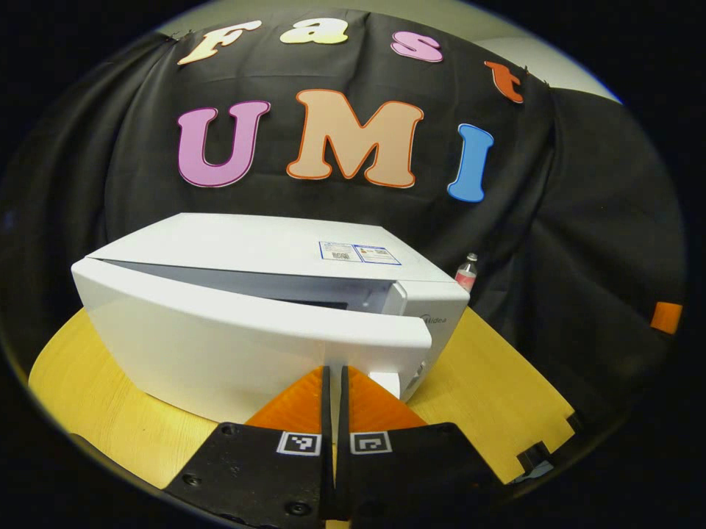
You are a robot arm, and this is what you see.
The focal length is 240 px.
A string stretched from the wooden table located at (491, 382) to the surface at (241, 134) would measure 88.9 cm.
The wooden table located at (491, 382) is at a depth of 34.7 cm.
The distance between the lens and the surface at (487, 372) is 37.7 cm.
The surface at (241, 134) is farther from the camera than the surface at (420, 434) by 42.9 cm.
